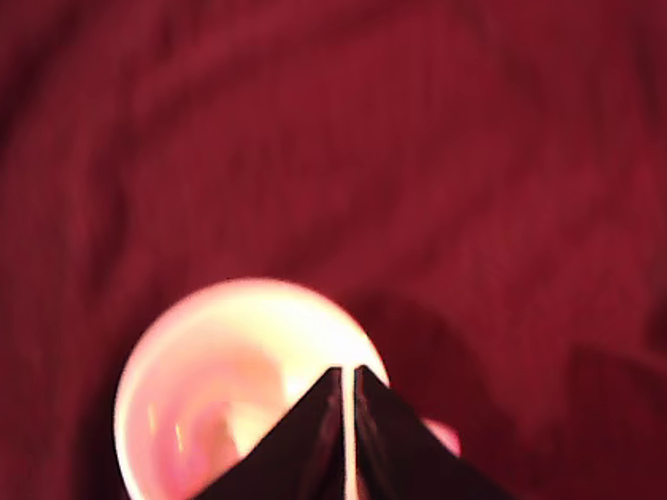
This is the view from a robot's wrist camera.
Taking depth into account, the spot at pixel [61, 123] and the spot at pixel [56, 2] are 3 inches apart.
The actual distance between the spot at pixel [572, 423] and the spot at pixel [275, 305] is close to 6 inches.
The distance between the camera and the spot at pixel [56, 2] comes out to 14 inches.
Of the spot at pixel [516, 59] and the spot at pixel [61, 123], the one in front from the camera's view is the spot at pixel [61, 123].
distance from the spot at pixel [339, 154] to the spot at pixel [516, 59] is roughly 4 inches
